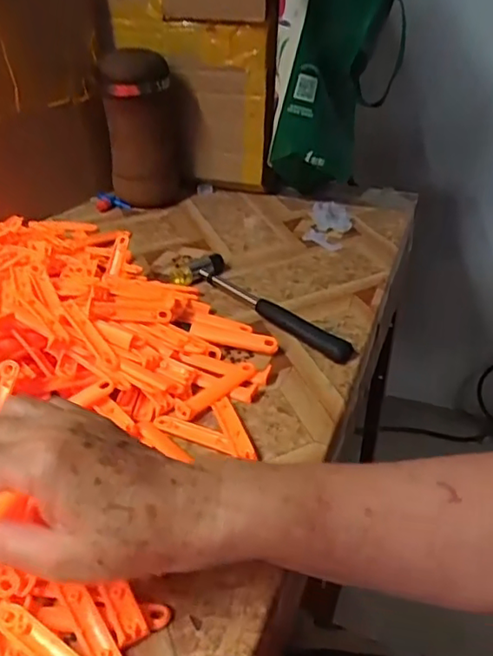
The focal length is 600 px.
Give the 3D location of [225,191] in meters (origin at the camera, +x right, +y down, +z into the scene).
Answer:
(-0.031, -0.201, 0.902)

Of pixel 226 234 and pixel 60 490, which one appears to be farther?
pixel 226 234

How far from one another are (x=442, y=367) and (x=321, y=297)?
3.728 ft

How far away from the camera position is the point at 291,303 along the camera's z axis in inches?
23.58

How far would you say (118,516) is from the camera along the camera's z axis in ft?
0.897

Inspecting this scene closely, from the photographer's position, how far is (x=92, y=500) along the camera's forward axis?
0.275m

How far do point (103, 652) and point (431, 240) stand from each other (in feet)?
3.910

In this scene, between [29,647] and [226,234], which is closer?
[29,647]

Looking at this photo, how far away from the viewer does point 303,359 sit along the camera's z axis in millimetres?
524

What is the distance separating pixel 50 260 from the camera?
0.579 meters

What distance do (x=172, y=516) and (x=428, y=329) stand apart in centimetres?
138.0

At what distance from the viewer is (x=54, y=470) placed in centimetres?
27.7

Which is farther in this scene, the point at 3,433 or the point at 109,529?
the point at 3,433

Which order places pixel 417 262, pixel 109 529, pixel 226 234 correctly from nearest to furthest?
pixel 109 529
pixel 226 234
pixel 417 262

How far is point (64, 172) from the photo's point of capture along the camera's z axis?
81.4cm

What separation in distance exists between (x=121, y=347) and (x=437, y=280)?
111.8 cm

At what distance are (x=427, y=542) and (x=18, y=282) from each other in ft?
1.305

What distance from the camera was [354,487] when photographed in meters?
0.312

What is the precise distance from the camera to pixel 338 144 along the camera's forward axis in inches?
42.11

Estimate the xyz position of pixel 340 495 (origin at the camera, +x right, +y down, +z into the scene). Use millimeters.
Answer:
(48, 86, 305)

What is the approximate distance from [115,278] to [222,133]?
377mm

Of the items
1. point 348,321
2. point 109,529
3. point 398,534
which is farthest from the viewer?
point 348,321

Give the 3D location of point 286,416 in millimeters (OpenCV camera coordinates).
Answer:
(31, 68, 461)
